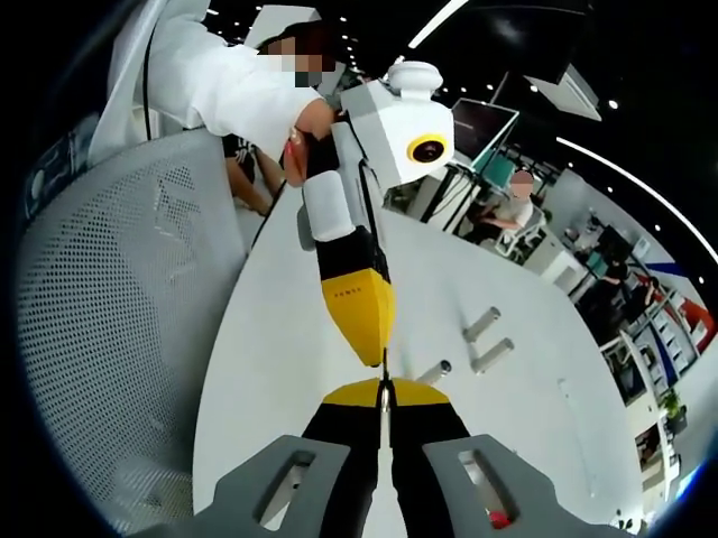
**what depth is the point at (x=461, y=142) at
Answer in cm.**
I'd estimate 63.1 centimetres.

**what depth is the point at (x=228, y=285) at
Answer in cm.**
I'd estimate 24.0 centimetres.

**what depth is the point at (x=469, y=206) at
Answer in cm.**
I'd estimate 216.5 centimetres.

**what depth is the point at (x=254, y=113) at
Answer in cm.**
I'd estimate 14.3 centimetres.

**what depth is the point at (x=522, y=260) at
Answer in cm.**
I'd estimate 310.4 centimetres.

